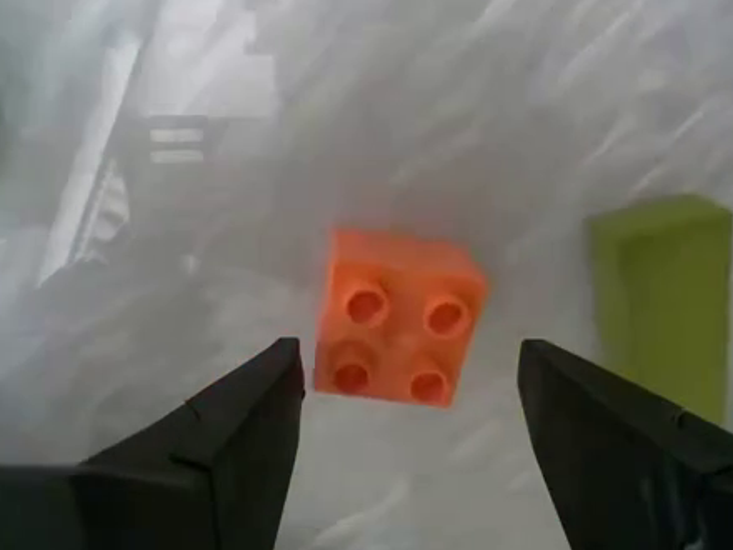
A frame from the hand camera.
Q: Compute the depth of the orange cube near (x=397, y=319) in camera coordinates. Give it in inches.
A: ~4.2 inches.
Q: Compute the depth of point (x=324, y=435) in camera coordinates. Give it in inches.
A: ~5.8 inches.
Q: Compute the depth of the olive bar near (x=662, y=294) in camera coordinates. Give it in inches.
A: ~4.6 inches.
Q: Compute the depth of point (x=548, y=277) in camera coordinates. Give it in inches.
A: ~5.2 inches.
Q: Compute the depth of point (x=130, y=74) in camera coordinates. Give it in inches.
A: ~4.2 inches.
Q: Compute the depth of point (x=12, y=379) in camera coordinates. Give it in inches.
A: ~5.2 inches.
